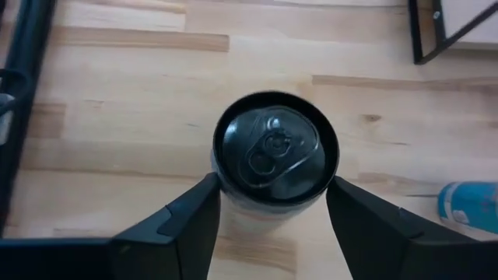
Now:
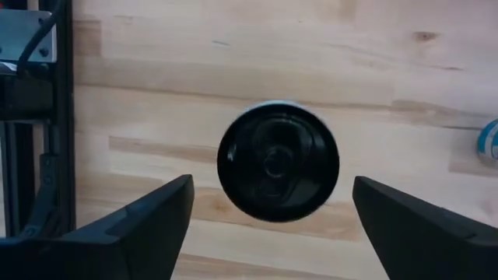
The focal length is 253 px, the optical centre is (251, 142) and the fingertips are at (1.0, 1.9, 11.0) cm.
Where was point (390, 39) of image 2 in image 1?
[345, 120]
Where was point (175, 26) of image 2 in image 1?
[147, 110]
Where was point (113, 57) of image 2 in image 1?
[74, 139]
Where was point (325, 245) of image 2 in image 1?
out of view
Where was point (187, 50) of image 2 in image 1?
[158, 132]
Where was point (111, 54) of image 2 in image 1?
[73, 136]
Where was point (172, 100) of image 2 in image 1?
[136, 183]
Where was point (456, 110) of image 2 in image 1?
[413, 180]
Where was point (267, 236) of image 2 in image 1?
out of view
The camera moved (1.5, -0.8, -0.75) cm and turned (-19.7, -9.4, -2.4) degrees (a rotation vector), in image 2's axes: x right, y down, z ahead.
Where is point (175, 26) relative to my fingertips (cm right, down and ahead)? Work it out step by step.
In image 1: (147, 110)
Lens distortion: small
Corrected for the turn = (147, 110) rotated by (19.7, 9.4, 2.4) degrees = (188, 14)
Parallax in x = 188 - 175 = 13 px
Pixels from centre = 188 - 251 = -63 px
Depth = (focal length * move right - pixels from centre * move ahead) / parallax = (253 * 1.5 - (-63) * (-0.75)) / 13 = (379.5 - 47.25) / 13 = 332.25 / 13 = 25.6 cm
Right of the camera ~ -7.8 cm
Down from the camera ~ -11.9 cm
From the fingertips = (right, down, depth) - fingertips = (-7.8, -11.9, 25.6) - (1.0, 1.9, 11.0) = (-8.8, -13.8, 14.6) cm
Between the fingers? no
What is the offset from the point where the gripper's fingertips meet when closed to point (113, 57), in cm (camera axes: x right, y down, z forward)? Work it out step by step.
In image 1: (74, 139)
Lens distortion: small, but the parallax is too slight for a reliable depth
Depth by eye ~ 27.9 cm
Right of the camera ~ -15.4 cm
Down from the camera ~ -9.6 cm
From the fingertips = (right, down, depth) - fingertips = (-15.4, -9.6, 27.9) - (1.0, 1.9, 11.0) = (-16.4, -11.5, 16.9) cm
Between the fingers? no
